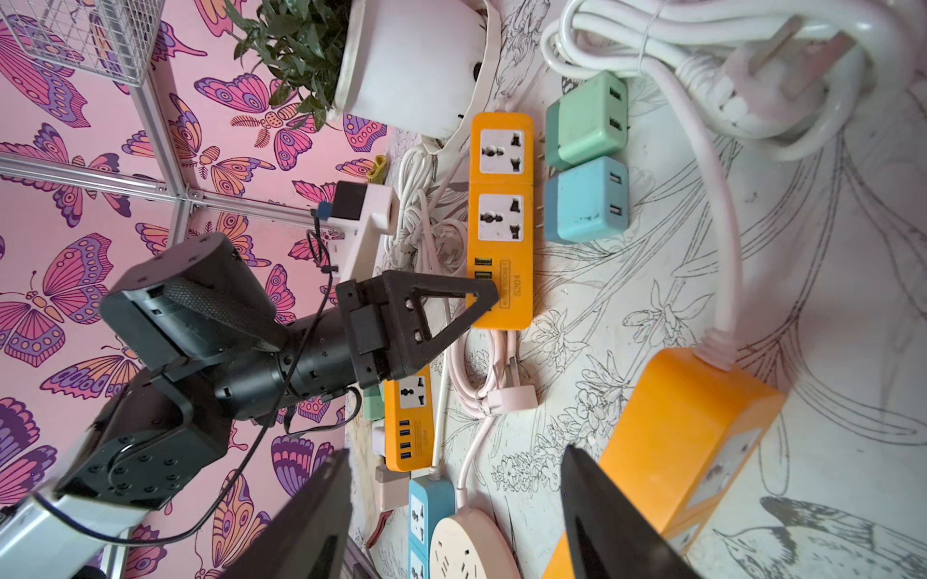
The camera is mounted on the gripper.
In the gripper's frame, the plug at [587, 206] sits relative to its pointing line, up or down, at 4 cm up.
Relative to the end effector, the plug at [587, 206] falls on the right.
Measured along the approach axis, the fingertips are short of the plug at [587, 206] by 13 cm.
